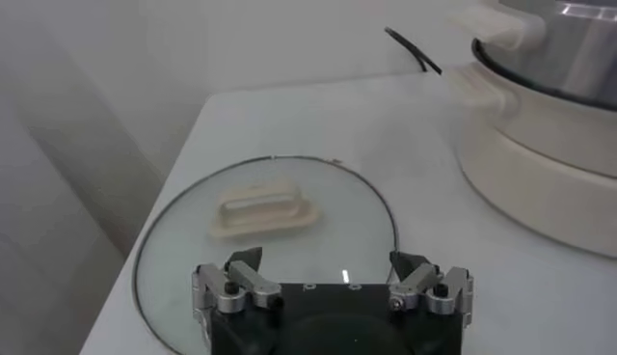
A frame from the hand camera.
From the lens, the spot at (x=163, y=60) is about 24.2 inches away.
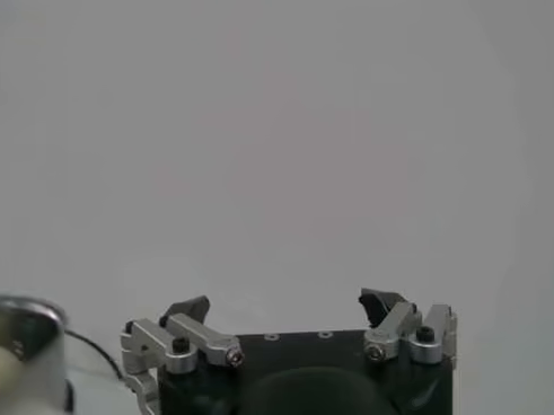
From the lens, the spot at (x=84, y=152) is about 23.1 inches away.
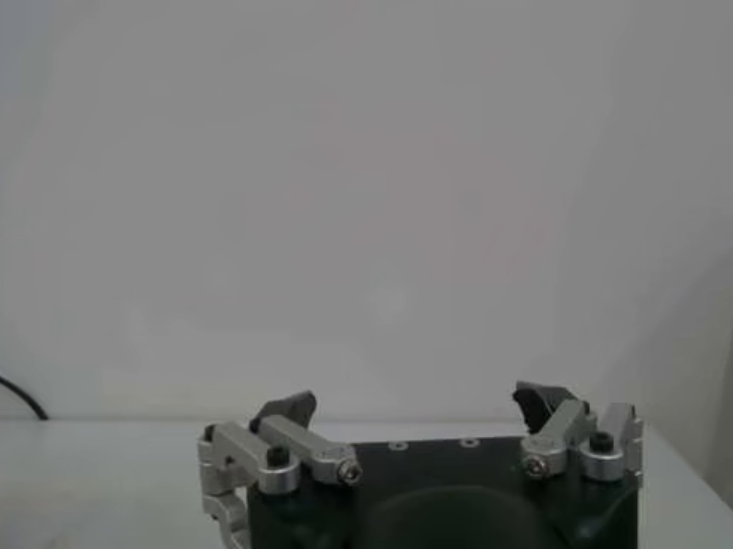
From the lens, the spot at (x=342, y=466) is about 5.5 inches away.
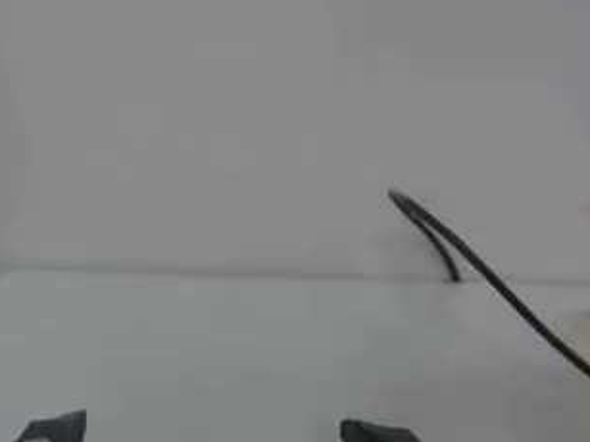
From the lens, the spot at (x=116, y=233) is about 23.2 inches away.
